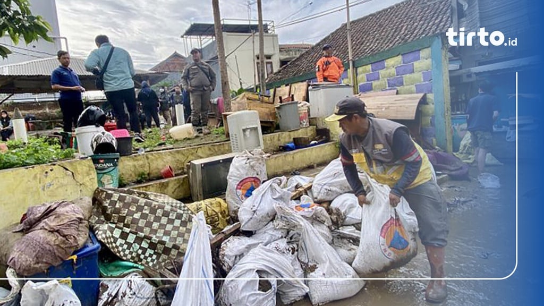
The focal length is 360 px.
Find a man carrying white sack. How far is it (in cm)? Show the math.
Pixel: (397, 173)
Opposite edges: (346, 99), (446, 296)
Size in the image = sqrt((446 - 346)**2 + (296 - 99)**2) = 221 px
True size ~ 137.7 cm
Distance from the camera = focal length * true size / size in the image = 360 * 137.7 / 221 = 224.3 cm
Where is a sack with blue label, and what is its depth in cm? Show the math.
Pixel: (384, 233)
Opposite edges: (381, 272), (389, 187)
Size in the image = sqrt((389 - 381)**2 + (272 - 187)**2) = 85 px
True size ~ 55.0 cm
Distance from the camera = focal length * true size / size in the image = 360 * 55.0 / 85 = 232.9 cm
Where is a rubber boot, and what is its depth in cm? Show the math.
Pixel: (436, 272)
Opposite edges: (435, 246), (436, 303)
Size in the image = sqrt((436 - 435)**2 + (303 - 246)**2) = 57 px
True size ~ 34.3 cm
Distance from the camera = focal length * true size / size in the image = 360 * 34.3 / 57 = 216.6 cm
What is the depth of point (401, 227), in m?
2.269
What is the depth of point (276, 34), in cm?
248.2
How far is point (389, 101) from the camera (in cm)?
220.8
